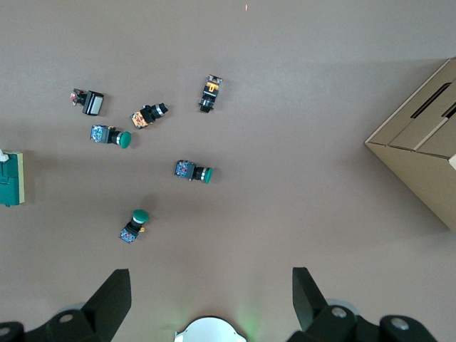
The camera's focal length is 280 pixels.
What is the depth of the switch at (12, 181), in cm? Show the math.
Actual size ≈ 12.0 cm
Opposite edges: (12, 152), (12, 205)
Size in pixels = 205 - 152 = 53 px
Distance = focal length * actual size / size in pixels = 280 * 12.0 / 53 = 63.4 cm
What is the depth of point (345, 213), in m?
0.652
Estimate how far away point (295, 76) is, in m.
0.592
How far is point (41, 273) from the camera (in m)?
0.695
